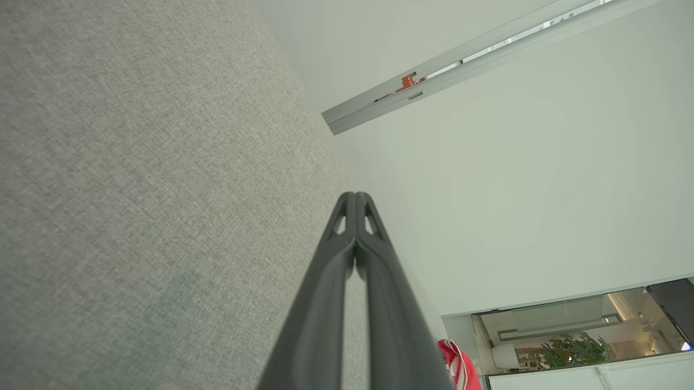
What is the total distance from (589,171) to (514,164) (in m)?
0.191

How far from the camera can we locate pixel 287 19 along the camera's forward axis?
569 mm

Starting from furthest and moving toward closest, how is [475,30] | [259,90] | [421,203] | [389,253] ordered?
[421,203], [475,30], [259,90], [389,253]

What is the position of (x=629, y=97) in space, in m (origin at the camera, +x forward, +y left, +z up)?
(0.543, -0.618, 0.192)

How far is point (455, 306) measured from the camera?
1.092m

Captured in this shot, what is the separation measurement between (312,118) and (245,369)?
0.912 feet

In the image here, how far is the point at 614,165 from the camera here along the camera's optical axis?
2.105 ft

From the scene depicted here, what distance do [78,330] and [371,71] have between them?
2.063 ft

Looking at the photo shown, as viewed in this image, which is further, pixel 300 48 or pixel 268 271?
pixel 300 48

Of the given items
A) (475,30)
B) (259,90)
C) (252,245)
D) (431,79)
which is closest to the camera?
(252,245)

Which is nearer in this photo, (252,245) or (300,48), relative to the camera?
(252,245)

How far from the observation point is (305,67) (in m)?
0.625

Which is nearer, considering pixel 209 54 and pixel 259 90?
pixel 209 54

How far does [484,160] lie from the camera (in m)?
0.697

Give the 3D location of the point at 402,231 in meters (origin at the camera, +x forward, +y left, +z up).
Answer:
(0.889, -0.189, -0.156)

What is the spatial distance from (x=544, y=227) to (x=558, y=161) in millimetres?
240

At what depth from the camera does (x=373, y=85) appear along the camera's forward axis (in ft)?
2.066

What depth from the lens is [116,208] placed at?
0.123m

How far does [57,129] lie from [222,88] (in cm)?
11.7

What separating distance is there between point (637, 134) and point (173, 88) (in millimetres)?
902

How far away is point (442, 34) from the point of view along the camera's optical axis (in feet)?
1.784

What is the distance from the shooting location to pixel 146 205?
0.443 ft

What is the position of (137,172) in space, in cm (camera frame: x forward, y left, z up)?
(13.6, 11.0, 0.7)
